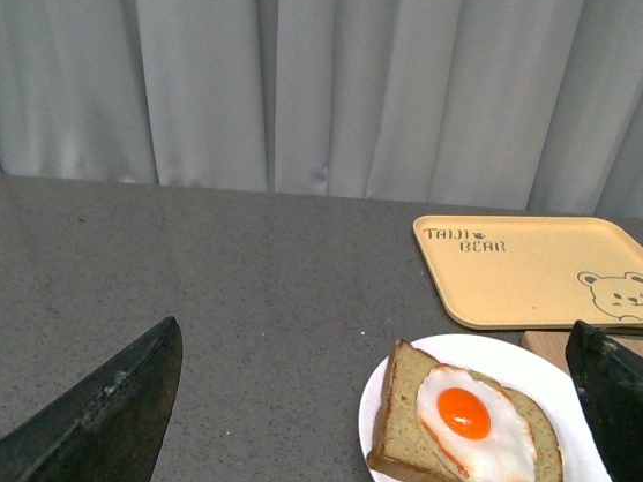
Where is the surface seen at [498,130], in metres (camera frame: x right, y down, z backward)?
(0.256, -0.159, -0.664)

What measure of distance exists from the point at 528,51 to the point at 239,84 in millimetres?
389

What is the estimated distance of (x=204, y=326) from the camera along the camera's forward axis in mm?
472

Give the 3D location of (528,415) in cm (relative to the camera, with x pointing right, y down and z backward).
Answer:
(16.1, 13.6, -35.2)

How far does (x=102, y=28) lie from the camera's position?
617 millimetres

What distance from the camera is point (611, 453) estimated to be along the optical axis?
8.3 centimetres

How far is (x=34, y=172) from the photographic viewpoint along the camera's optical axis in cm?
75.8

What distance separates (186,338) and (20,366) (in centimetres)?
14.6

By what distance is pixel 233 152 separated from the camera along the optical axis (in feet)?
2.317

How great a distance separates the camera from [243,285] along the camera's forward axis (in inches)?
21.06

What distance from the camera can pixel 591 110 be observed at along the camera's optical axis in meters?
0.643

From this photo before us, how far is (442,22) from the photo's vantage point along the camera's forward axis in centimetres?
58.5

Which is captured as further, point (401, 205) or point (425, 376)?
point (401, 205)

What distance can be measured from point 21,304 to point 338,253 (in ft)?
1.194

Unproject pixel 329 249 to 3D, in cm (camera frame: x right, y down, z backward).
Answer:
(1.1, 1.2, -61.1)

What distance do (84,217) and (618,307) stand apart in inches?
27.69

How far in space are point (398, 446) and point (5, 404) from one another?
1.060 feet

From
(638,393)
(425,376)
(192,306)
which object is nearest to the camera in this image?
(638,393)

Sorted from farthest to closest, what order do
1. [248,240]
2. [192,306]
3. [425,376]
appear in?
1. [248,240]
2. [192,306]
3. [425,376]

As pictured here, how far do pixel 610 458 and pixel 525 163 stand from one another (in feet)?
2.215

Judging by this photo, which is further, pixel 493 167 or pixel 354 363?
pixel 493 167

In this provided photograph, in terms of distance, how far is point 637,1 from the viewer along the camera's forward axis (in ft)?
1.857

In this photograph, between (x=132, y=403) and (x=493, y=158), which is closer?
(x=132, y=403)
